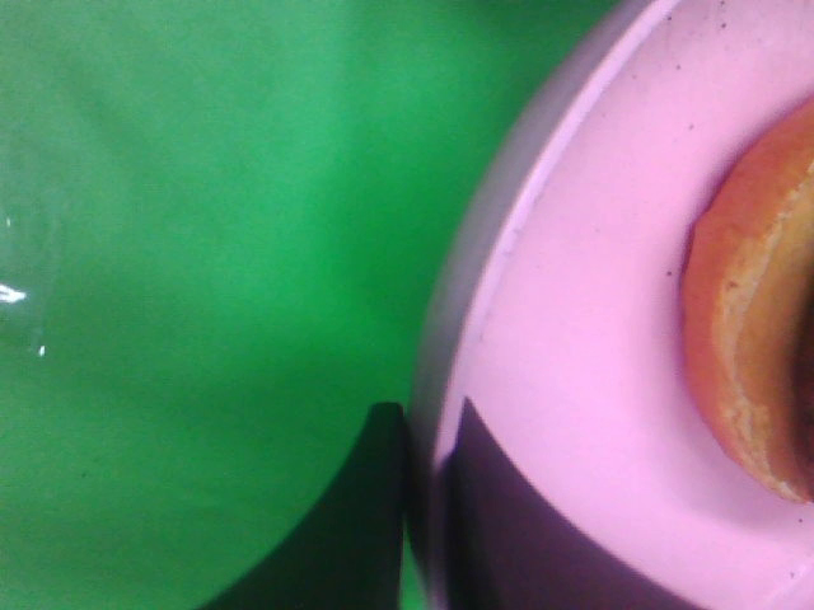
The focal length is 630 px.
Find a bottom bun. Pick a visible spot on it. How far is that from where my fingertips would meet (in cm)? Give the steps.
Where the fingertips would meet: pixel (408, 446), depth ≈ 12.0 cm
Bottom bun: pixel (749, 342), depth ≈ 13.0 cm
Forward = object depth − fingertip depth = 13.0 − 12.0 = 1.0 cm
Right of the fingertips ≈ 6.9 cm
Down from the fingertips ≈ -1.9 cm
Straight-line distance = √(forward² + right² + down²) = √(1.0² + 6.9² + (-1.9)²) = 7.2 cm
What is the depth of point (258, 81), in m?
0.181
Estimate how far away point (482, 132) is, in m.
0.216
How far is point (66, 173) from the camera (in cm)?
16.7
